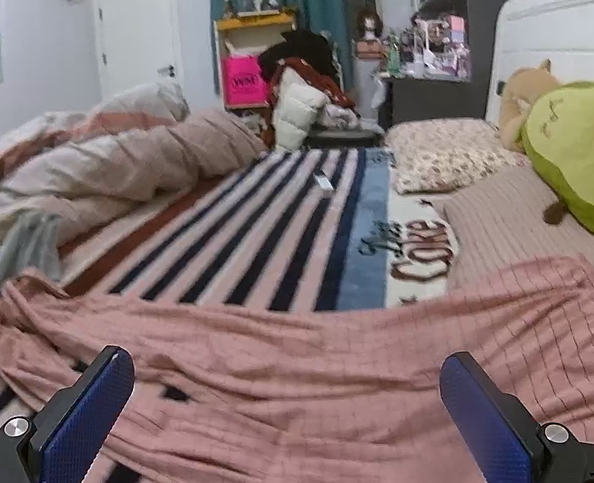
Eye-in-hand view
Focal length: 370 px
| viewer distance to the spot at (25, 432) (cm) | 5.9 |
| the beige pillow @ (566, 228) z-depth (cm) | 44.2 |
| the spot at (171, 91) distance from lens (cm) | 100.9 |
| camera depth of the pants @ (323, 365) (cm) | 34.0 |
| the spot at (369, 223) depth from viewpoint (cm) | 72.0 |
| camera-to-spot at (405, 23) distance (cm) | 247.7 |
